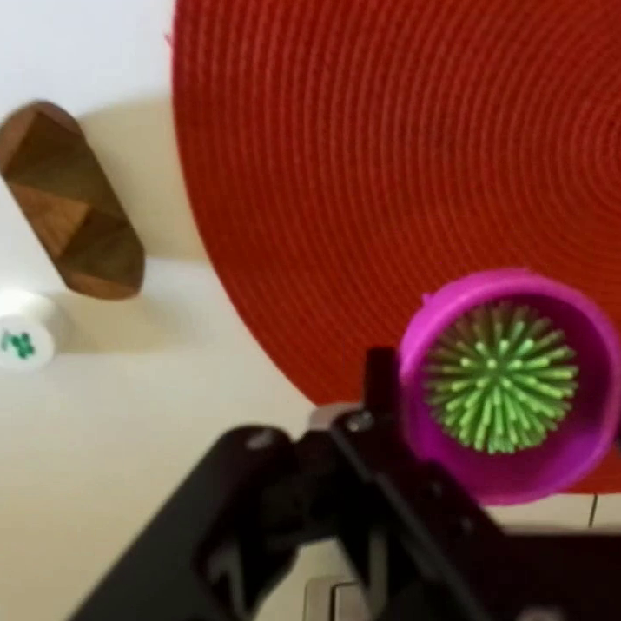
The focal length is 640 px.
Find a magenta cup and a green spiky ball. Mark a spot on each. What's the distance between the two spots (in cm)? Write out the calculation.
Magenta cup: pixel (504, 478), depth ≈ 15.7 cm
Green spiky ball: pixel (500, 370), depth ≈ 15.3 cm
Difference across the image ≈ 2.7 cm
Depth difference = 15.7 - 15.3 = 0.4 cm
Distance = sqrt(difference across the image^2 + depth difference^2) = sqrt(2.7^2 + 0.4^2) = 2.7 cm
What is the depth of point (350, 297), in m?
0.271
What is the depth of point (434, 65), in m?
0.225
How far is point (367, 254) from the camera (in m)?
0.261
